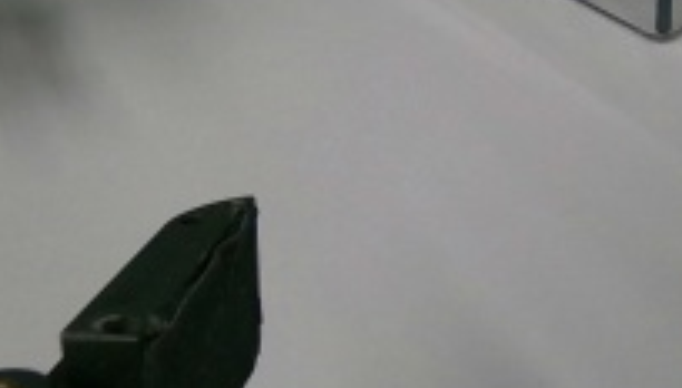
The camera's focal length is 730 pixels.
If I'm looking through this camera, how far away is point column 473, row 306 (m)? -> 0.202
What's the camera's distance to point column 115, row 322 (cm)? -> 7.1
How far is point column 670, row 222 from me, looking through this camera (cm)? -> 20.0
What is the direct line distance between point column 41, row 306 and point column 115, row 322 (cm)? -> 20.0
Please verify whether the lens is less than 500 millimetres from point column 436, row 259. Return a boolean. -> True
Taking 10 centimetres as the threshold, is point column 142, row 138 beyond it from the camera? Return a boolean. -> True
